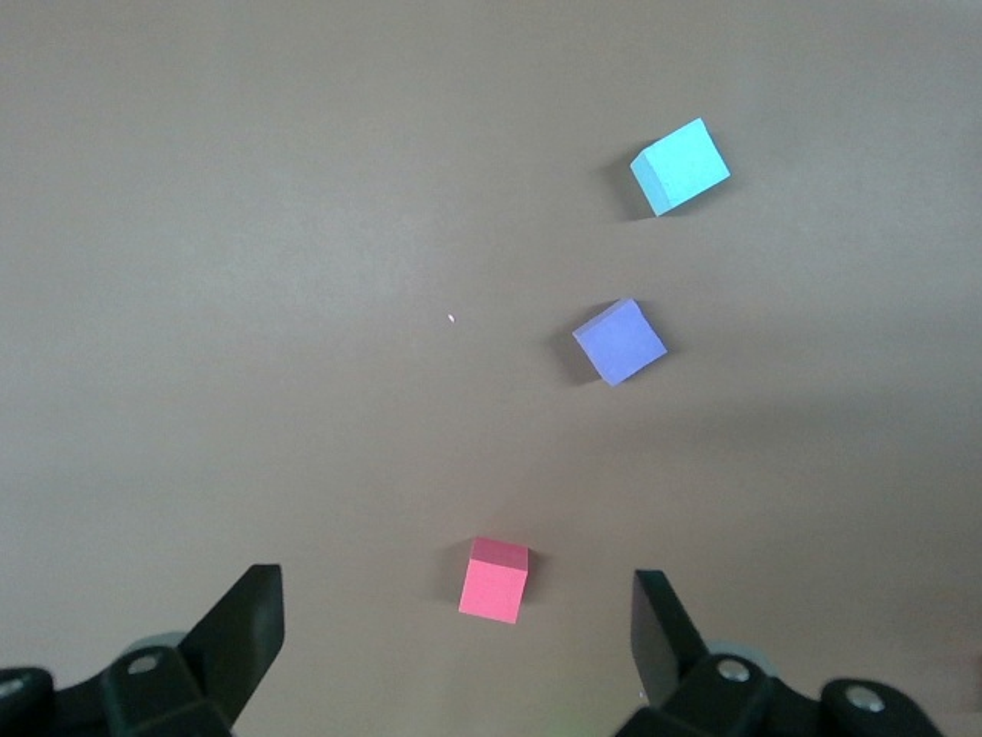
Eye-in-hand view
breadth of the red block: 6.3 centimetres
